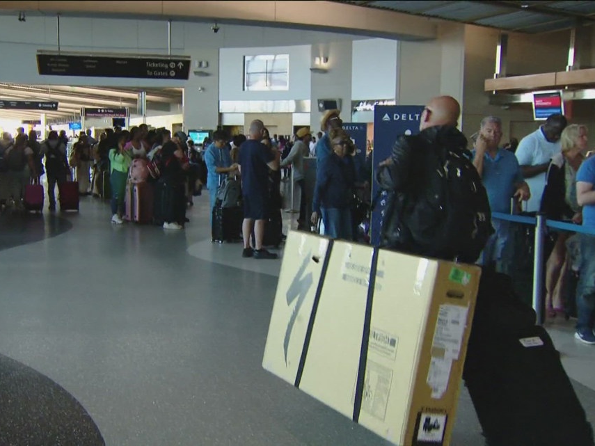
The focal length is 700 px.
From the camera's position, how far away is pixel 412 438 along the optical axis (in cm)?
273

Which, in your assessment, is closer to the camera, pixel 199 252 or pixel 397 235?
pixel 397 235

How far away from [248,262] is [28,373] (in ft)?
14.3

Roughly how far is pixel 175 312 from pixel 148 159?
6758 mm

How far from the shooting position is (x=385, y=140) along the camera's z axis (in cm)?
730

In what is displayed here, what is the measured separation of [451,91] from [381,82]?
32.1 feet

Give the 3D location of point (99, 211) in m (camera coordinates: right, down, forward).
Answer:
(-4.15, -0.25, 14.49)

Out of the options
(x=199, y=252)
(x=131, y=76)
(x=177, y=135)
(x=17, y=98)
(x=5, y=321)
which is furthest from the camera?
(x=17, y=98)

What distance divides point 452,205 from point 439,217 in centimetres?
8

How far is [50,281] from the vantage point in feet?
23.4

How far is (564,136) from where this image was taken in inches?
234

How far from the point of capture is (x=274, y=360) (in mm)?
3444

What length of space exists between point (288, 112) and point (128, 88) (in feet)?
24.1

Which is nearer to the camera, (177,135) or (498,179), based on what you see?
(498,179)

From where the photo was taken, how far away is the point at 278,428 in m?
3.60

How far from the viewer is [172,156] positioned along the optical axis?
11540 millimetres

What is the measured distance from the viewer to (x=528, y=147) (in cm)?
637

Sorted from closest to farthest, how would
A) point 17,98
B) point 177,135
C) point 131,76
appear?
point 177,135 < point 131,76 < point 17,98

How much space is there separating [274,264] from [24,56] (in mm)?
21559

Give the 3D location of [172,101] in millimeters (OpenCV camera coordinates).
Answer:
(-6558, -6413, 36669)

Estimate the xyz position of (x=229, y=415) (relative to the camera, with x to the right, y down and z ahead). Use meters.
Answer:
(-0.37, 1.03, 3.74)

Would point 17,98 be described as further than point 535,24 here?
Yes

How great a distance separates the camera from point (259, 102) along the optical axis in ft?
94.6
